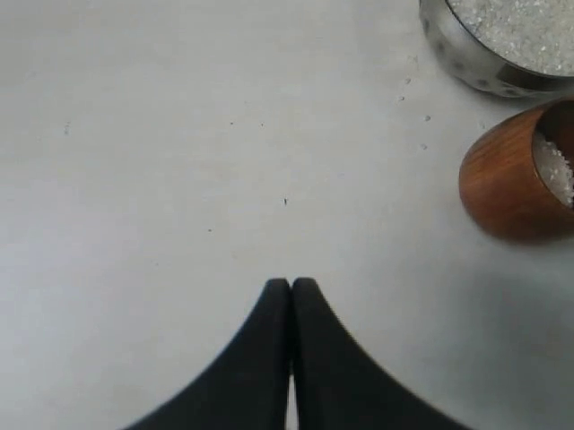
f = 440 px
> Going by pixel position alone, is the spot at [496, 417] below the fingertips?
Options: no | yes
yes
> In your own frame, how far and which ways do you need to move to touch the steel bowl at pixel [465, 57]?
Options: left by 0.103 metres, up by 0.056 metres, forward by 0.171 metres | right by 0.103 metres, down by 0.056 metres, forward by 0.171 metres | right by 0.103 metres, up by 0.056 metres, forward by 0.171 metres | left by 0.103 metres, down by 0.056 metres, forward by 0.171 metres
right by 0.103 metres, up by 0.056 metres, forward by 0.171 metres
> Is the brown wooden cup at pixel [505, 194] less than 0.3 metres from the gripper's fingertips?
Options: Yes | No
Yes
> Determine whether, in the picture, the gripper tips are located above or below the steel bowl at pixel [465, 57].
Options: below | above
below
